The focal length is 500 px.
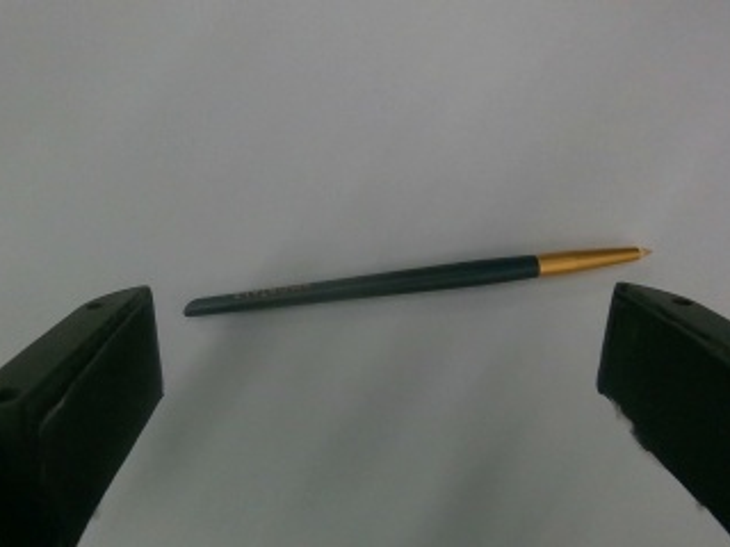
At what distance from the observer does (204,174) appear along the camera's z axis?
0.497ft

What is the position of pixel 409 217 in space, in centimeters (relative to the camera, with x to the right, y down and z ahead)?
(1.4, -1.8, 16.1)

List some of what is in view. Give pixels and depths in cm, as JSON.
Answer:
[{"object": "thin dark pencil", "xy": [384, 279], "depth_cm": 15.5}]

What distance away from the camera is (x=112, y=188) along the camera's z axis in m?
0.147

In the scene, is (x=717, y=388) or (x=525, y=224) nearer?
(x=717, y=388)

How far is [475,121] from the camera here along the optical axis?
0.165 metres

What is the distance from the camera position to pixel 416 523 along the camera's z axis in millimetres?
158

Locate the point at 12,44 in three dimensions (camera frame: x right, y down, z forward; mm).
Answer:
(-108, -70, 144)

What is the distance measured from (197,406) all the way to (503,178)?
0.399 feet

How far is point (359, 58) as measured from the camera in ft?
0.524

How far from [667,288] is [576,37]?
0.296ft

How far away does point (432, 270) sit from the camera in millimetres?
157

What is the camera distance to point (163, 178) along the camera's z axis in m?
0.149

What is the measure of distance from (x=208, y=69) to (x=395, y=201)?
72mm

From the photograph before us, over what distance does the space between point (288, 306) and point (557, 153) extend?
0.335 ft

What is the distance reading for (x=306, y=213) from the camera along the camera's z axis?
0.511ft

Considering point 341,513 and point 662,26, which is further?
point 662,26
